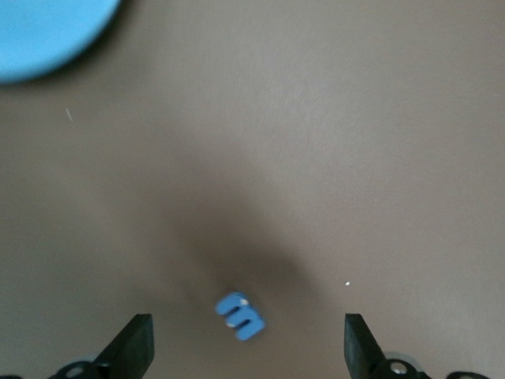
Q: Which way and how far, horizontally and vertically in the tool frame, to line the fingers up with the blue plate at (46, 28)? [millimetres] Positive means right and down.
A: [-137, -169]
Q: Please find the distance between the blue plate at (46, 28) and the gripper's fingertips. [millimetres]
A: 227
